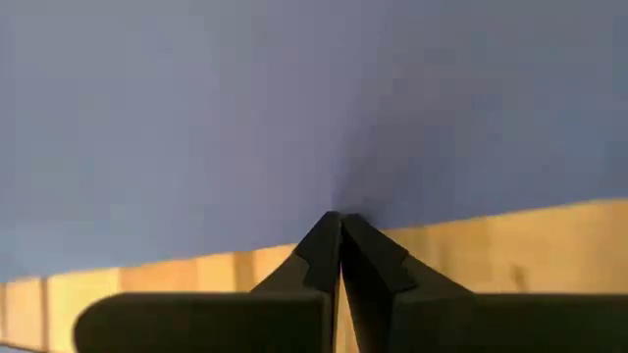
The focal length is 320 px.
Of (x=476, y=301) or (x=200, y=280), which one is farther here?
(x=200, y=280)

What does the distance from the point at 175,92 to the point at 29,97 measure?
8.3cm

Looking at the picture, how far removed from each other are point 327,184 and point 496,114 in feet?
0.180

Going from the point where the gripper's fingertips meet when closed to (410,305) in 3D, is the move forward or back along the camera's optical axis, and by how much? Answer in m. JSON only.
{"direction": "back", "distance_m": 0.057}

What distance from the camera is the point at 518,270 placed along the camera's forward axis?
3.67 inches

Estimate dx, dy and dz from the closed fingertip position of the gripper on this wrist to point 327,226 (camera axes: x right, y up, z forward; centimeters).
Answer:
(-0.6, 0.4, -1.9)

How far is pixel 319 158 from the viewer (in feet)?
0.354

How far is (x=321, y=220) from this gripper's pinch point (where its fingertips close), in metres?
0.015

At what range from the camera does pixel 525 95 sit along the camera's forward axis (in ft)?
0.289

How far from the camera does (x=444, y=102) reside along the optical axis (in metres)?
0.094

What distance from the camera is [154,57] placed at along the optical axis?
0.408ft

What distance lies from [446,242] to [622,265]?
0.044 meters

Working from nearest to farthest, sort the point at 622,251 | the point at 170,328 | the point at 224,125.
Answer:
the point at 170,328 < the point at 622,251 < the point at 224,125

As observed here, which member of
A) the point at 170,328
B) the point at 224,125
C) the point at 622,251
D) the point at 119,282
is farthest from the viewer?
the point at 119,282

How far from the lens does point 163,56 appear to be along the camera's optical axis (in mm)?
123

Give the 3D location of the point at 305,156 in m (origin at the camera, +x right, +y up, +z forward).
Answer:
(-0.002, 0.007, 0.109)

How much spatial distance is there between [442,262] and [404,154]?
3.6 centimetres

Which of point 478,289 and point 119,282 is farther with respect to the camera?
point 119,282

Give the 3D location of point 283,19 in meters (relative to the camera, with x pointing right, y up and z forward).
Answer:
(-0.010, 0.053, 0.107)

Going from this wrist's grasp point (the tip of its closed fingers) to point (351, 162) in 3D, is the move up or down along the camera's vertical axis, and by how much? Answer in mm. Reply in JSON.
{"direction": "up", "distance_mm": 23}

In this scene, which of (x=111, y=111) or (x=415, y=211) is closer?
(x=415, y=211)

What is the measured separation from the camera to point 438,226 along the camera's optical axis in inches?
3.96

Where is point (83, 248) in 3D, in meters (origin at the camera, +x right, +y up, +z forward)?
(-0.107, -0.034, 0.147)

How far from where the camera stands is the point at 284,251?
115 millimetres

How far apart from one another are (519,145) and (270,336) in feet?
0.289

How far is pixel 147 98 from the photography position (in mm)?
127

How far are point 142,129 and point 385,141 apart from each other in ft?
0.319
